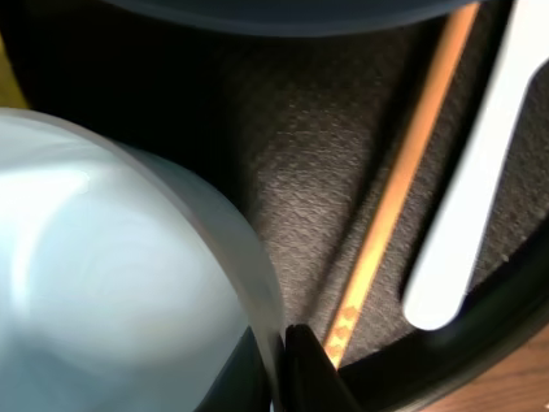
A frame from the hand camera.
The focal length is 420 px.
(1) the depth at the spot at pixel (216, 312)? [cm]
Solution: That's 12.4cm.
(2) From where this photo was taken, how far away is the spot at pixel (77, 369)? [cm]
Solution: 13.3cm from the camera.
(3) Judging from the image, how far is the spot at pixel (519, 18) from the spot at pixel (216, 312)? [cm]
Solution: 12.5cm
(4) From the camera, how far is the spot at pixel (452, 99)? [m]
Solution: Roughly 0.132m.
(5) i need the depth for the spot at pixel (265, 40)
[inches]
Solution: Roughly 4.9in.
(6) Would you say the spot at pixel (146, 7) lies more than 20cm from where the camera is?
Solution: No
